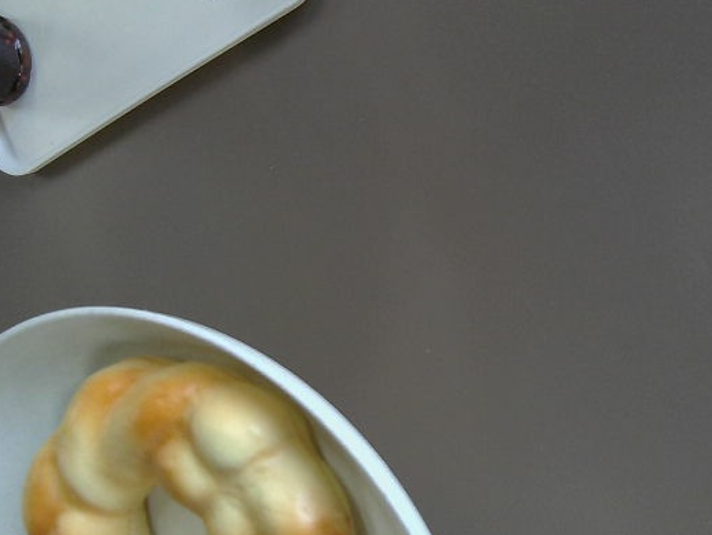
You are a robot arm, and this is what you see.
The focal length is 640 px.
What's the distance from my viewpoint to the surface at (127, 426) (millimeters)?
182 mm

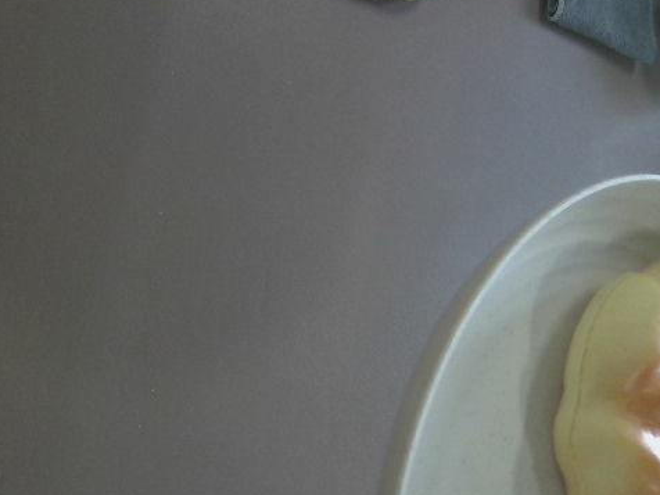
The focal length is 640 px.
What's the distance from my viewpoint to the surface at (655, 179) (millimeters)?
204 mm

